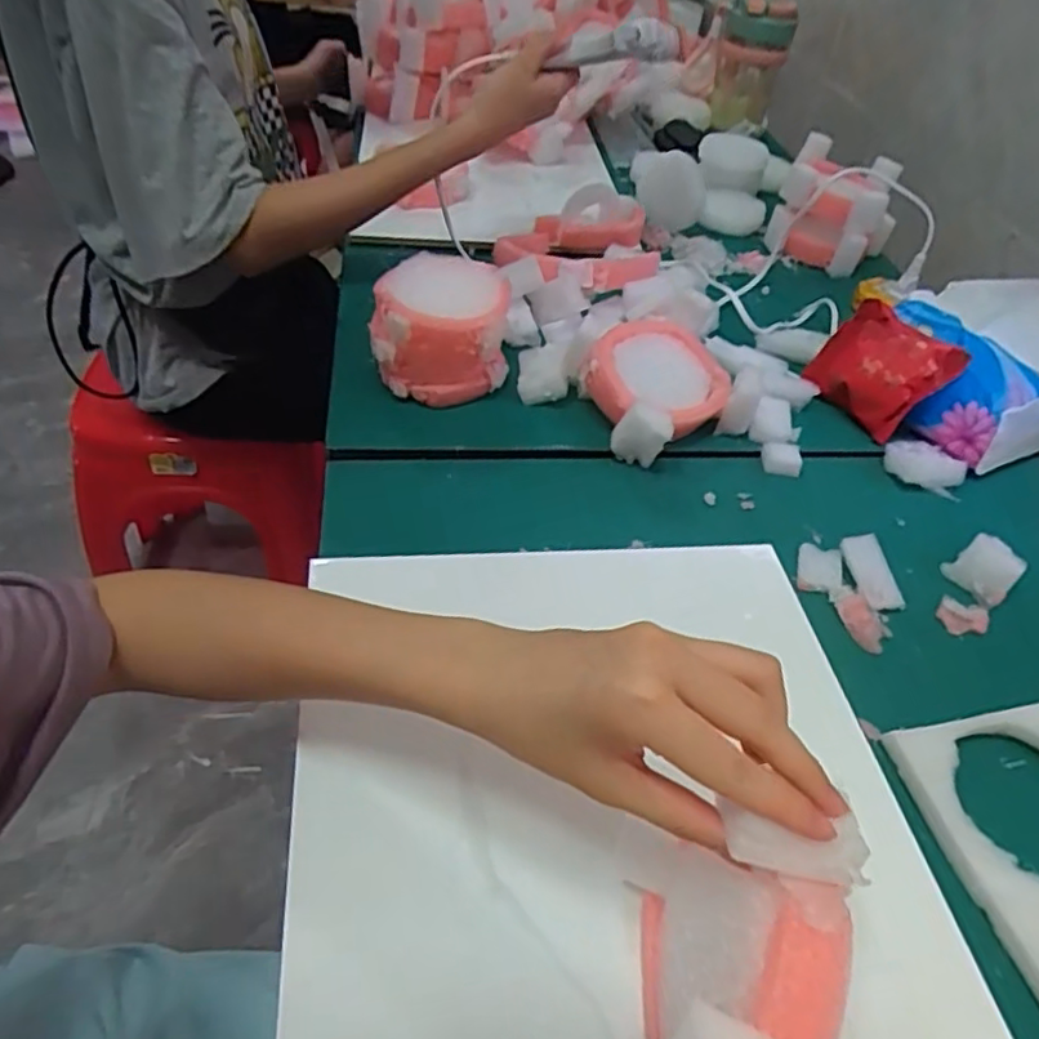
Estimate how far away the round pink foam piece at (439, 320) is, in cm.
57.8
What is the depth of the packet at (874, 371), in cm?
60.0
